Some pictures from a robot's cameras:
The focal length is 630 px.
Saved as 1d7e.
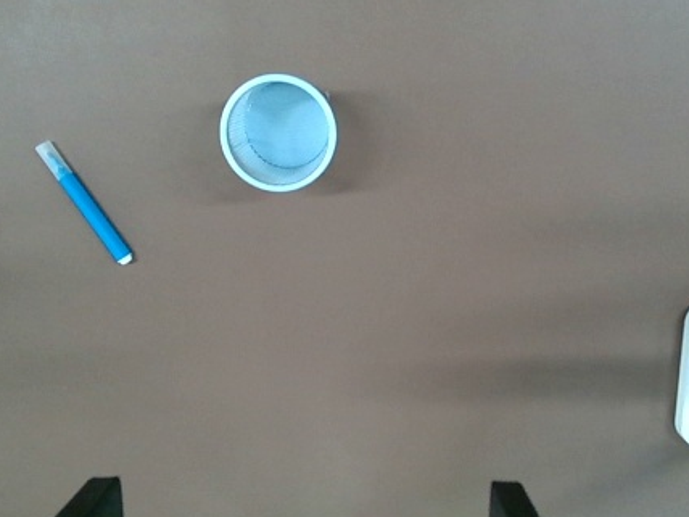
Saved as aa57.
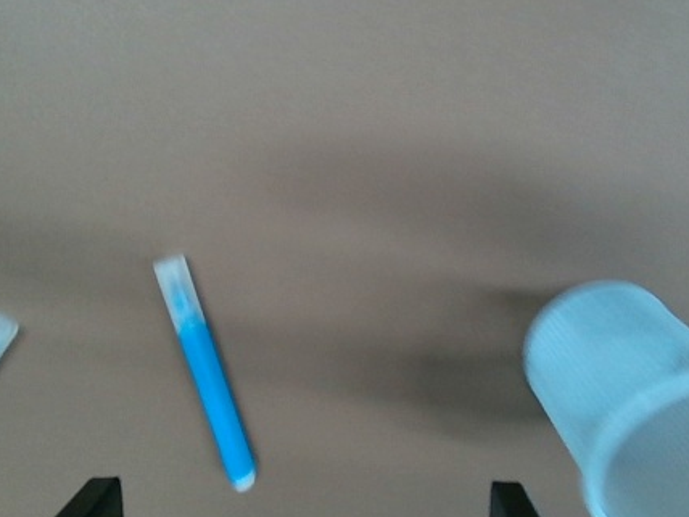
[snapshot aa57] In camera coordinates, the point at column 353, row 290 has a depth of 13 in.
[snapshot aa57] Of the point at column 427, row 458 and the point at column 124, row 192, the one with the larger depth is the point at column 427, row 458.
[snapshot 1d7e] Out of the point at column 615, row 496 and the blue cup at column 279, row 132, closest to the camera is the blue cup at column 279, row 132.
